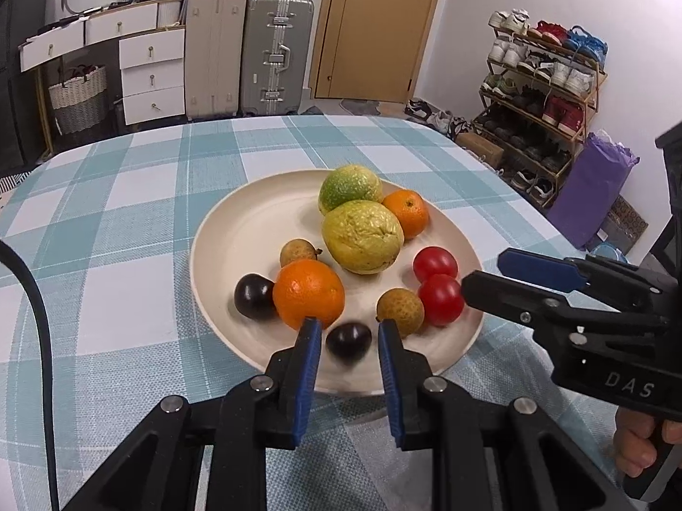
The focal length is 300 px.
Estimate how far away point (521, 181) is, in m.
1.425
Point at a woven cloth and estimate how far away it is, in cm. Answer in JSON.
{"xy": [104, 224], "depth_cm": 19.8}
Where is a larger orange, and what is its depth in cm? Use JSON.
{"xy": [309, 289], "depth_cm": 14.5}
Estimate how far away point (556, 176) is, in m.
1.232
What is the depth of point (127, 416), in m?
0.106
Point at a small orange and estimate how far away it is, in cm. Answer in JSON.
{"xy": [406, 204], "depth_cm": 22.5}
